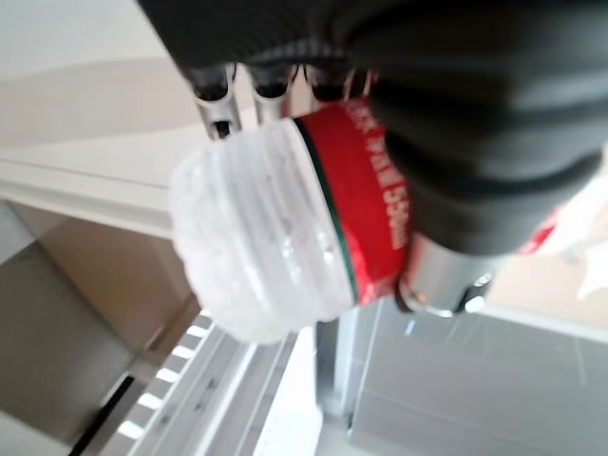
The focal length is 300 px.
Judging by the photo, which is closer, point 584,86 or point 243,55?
point 584,86

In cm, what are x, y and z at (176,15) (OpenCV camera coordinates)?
(-2.8, -4.8, 6.3)

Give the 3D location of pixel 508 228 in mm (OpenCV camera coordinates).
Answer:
(40, -3, 61)

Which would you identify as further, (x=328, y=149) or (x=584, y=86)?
(x=328, y=149)

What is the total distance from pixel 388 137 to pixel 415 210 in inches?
0.74

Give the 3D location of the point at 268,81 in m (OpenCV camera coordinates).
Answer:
(-0.017, -0.065, 0.119)

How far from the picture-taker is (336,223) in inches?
3.21

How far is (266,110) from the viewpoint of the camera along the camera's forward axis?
0.454 ft

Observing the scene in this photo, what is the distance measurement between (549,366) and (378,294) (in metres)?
0.497

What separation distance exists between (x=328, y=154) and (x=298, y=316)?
48mm

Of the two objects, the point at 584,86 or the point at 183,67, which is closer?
the point at 584,86

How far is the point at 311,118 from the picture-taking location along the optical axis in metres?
0.089

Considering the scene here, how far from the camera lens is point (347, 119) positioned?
0.087 meters

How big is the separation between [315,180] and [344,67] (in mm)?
45

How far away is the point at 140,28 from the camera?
0.872ft

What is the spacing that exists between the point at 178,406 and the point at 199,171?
0.295 metres

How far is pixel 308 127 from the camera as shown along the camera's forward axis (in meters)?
0.087

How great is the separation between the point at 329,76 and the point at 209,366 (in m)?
0.317

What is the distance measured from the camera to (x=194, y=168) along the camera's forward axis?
0.277 feet

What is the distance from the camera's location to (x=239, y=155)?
0.084 metres

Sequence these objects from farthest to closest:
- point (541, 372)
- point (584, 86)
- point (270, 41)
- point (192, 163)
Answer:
point (541, 372) → point (192, 163) → point (270, 41) → point (584, 86)

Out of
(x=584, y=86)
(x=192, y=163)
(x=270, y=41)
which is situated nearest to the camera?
(x=584, y=86)

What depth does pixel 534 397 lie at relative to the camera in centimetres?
49.6
